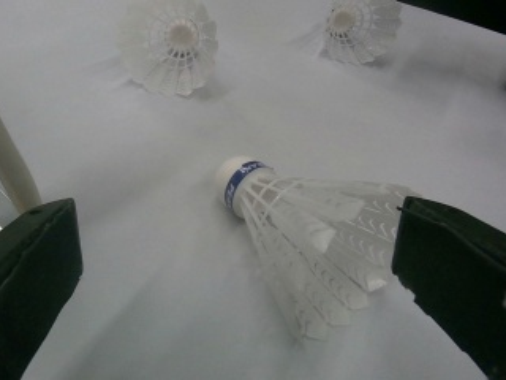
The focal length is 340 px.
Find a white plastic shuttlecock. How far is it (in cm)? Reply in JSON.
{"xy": [168, 45], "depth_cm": 22.9}
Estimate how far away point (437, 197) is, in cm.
19.7
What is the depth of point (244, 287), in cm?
14.2
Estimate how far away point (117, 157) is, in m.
0.19
